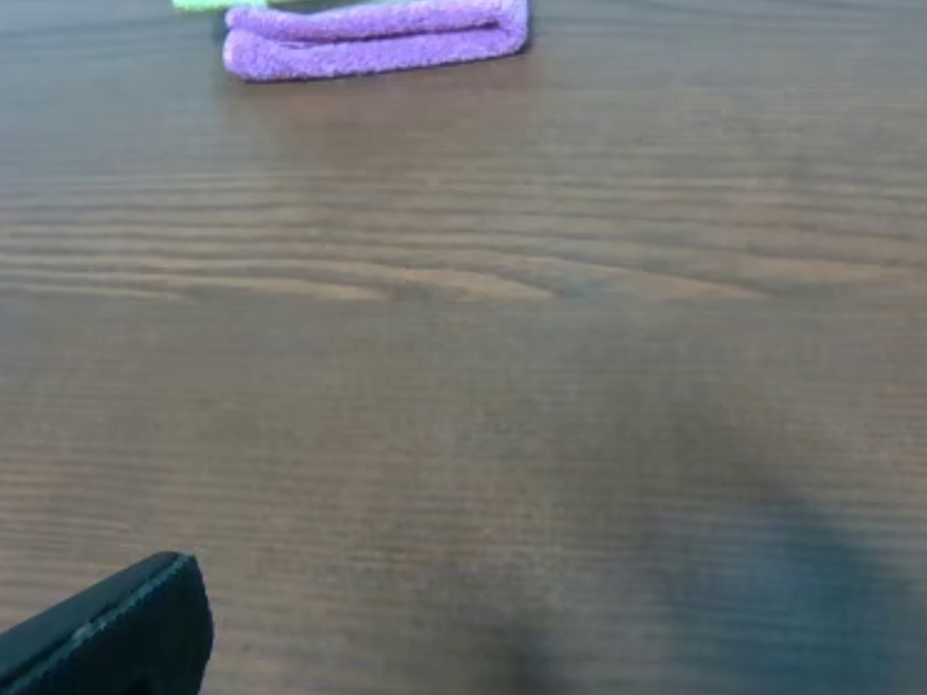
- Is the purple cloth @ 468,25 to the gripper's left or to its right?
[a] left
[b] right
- [a]
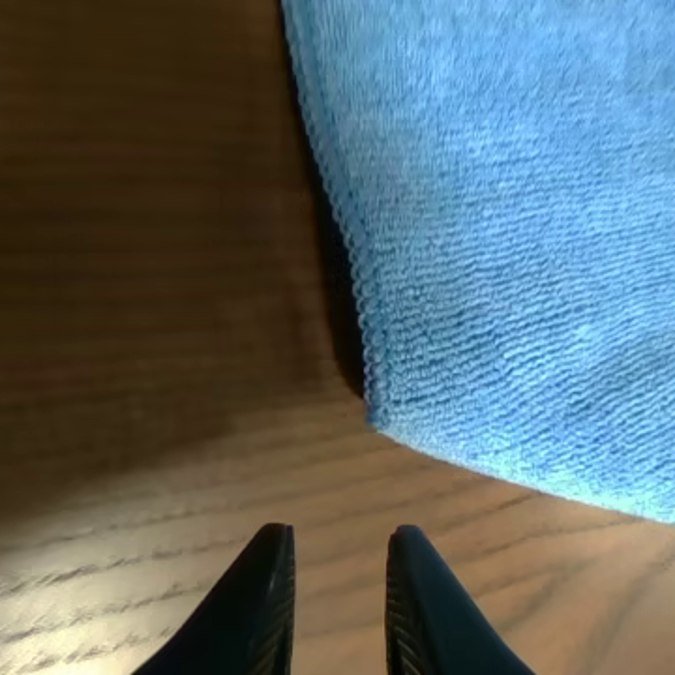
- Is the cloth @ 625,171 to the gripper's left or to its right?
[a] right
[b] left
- [a]
